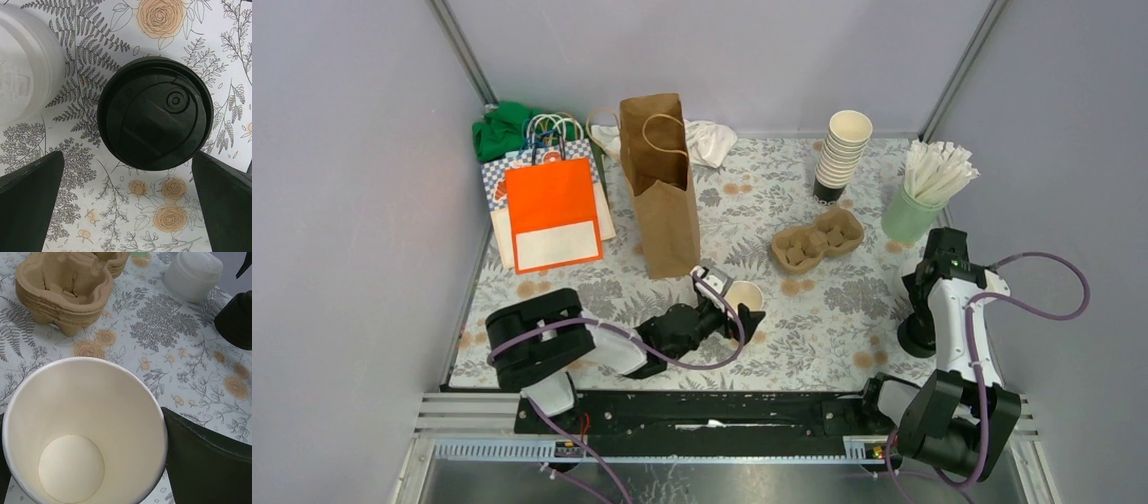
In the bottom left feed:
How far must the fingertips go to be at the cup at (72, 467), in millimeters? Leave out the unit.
42
